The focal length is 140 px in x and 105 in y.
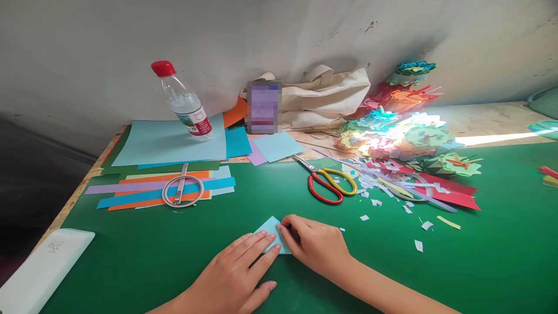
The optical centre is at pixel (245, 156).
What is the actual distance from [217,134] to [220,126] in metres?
0.038

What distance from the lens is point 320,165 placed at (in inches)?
13.21

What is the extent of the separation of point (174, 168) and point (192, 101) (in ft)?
0.694

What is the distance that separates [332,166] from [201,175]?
315 millimetres

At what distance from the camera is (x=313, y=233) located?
0.200m

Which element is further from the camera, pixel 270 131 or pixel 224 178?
pixel 270 131

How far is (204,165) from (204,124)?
135 millimetres

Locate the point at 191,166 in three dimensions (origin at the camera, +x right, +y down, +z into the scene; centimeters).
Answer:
(-13.6, 3.3, 35.0)

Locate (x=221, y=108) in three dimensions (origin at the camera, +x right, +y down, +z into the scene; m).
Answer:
(-0.073, -0.197, 0.432)

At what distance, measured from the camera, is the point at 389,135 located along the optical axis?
0.327 metres

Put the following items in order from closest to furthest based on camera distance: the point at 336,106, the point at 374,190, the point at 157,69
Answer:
the point at 157,69, the point at 374,190, the point at 336,106

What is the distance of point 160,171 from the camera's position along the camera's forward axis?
1.125 feet

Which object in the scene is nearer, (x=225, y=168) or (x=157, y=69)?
(x=157, y=69)

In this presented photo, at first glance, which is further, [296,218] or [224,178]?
[224,178]

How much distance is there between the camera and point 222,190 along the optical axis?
306 mm

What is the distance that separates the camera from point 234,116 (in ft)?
1.333

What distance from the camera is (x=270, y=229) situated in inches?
9.94

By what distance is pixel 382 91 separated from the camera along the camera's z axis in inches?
14.00

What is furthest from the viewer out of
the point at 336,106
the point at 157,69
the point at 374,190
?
the point at 336,106

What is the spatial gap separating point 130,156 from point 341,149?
573mm

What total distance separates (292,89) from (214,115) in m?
0.246

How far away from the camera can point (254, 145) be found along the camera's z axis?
0.387 m

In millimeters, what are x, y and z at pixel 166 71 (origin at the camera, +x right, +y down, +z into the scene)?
(-126, -182, 223)
